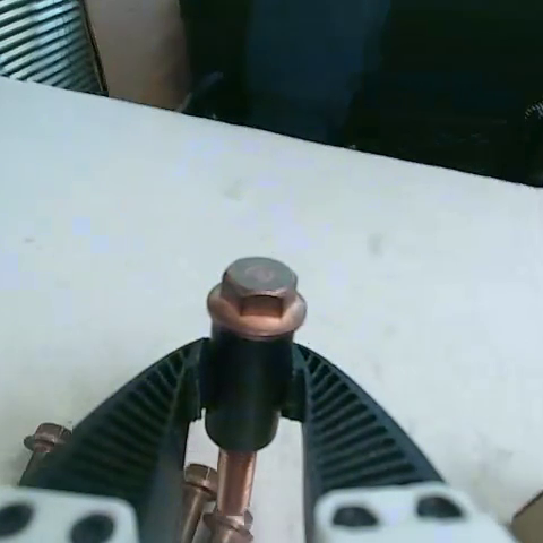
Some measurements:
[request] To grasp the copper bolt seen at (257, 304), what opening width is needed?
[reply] 21 mm
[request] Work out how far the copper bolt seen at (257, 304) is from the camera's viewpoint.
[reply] 113 mm
